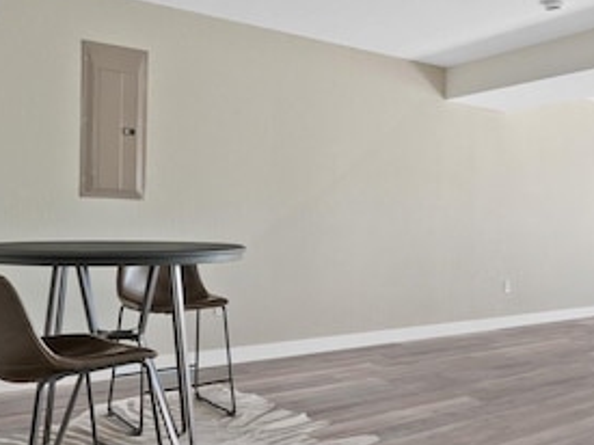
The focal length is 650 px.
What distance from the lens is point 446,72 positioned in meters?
5.82

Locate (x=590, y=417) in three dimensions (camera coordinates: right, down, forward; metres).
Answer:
(1.56, 1.04, 3.23)

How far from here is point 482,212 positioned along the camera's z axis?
19.9 feet

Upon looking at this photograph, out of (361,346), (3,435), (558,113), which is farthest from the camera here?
(558,113)

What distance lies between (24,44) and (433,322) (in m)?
3.71

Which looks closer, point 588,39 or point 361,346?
point 588,39

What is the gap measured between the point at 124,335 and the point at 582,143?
17.8ft

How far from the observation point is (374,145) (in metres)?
5.47

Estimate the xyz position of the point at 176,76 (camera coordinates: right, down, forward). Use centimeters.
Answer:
(-77, -99, 474)

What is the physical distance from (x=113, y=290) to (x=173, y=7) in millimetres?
1933

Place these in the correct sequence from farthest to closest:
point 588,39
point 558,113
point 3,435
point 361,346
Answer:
1. point 558,113
2. point 361,346
3. point 588,39
4. point 3,435

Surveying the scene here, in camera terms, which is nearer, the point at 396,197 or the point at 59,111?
the point at 59,111

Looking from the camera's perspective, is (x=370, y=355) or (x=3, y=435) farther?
(x=370, y=355)

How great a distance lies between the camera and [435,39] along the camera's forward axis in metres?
4.96

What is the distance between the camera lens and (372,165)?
17.9 ft

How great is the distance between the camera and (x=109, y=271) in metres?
4.49

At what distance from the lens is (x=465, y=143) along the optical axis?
5.94 m

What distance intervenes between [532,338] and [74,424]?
380cm

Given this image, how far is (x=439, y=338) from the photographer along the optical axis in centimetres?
567

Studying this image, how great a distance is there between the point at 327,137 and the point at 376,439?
9.20 feet

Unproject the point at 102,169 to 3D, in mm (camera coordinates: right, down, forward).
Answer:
(-1179, -334, 4519)

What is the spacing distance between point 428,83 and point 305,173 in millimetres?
1494

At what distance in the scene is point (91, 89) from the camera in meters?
4.50
